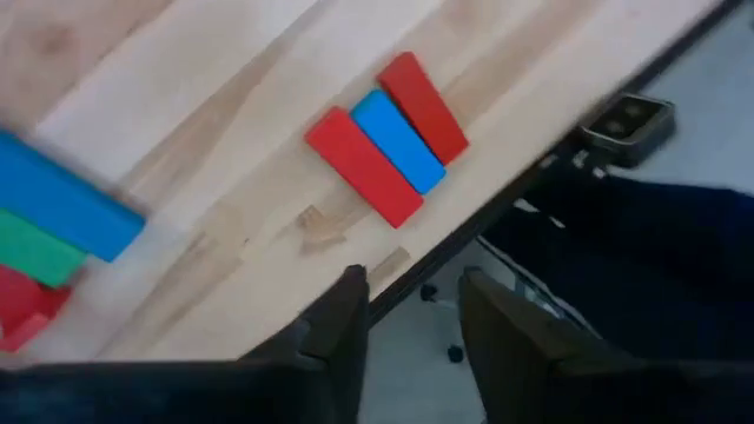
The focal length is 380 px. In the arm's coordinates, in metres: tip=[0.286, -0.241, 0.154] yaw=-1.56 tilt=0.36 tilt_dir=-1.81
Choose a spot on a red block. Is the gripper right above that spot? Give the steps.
Red block: pixel (336, 137)
Going straight down, the gripper lands at: (316, 153)
Error right in the image: about 0.012 m
Error up in the image: about 0.009 m
Image right, in the arm's axes = (cos(yaw), sin(yaw)) = (cos(-1.56), sin(-1.56)) = (0.011, -1.000)
Image up, in the arm's axes = (-sin(yaw), cos(yaw)) = (1.000, 0.011)
Move = error right * image right + error up * image up = 0.012 * (0.011, -1.000) + 0.009 * (1.000, 0.011) = (0.009, -0.012) m
New position = tip + move = (0.286, -0.241) + (0.009, -0.012) = (0.295, -0.253) m
Length of the move = sqrt(0.009^2 + (-0.012)^2) = 0.015 m
Lined up (within 0.02 m)? 0.015 < 0.02, so yes
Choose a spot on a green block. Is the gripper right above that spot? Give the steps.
Green block: pixel (35, 253)
Going straight down, the gripper lands at: (316, 153)
Error right in the image: about -0.157 m
Error up in the image: about -0.041 m
Image right, in the arm's axes = (cos(yaw), sin(yaw)) = (cos(-1.56), sin(-1.56)) = (0.011, -1.000)
Image up, in the arm's axes = (-sin(yaw), cos(yaw)) = (1.000, 0.011)
Move = error right * image right + error up * image up = -0.157 * (0.011, -1.000) + (-0.041) * (1.000, 0.011) = (-0.043, 0.157) m
New position = tip + move = (0.286, -0.241) + (-0.043, 0.157) = (0.243, -0.084) m
Length of the move = sqrt((-0.043)^2 + 0.157^2) = 0.163 m
Lined up (within 0.02 m)? 0.163 >= 0.02, so no
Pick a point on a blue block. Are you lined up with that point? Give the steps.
Blue block: pixel (375, 113)
Going straight down, the gripper lands at: (316, 153)
Error right in the image: about 0.037 m
Error up in the image: about 0.022 m
Image right, in the arm's axes = (cos(yaw), sin(yaw)) = (cos(-1.56), sin(-1.56)) = (0.011, -1.000)
Image up, in the arm's axes = (-sin(yaw), cos(yaw)) = (1.000, 0.011)
Move = error right * image right + error up * image up = 0.037 * (0.011, -1.000) + 0.022 * (1.000, 0.011) = (0.022, -0.037) m
New position = tip + move = (0.286, -0.241) + (0.022, -0.037) = (0.308, -0.278) m
Length of the move = sqrt(0.022^2 + (-0.037)^2) = 0.043 m
Lined up (within 0.02 m)? 0.043 >= 0.02, so no
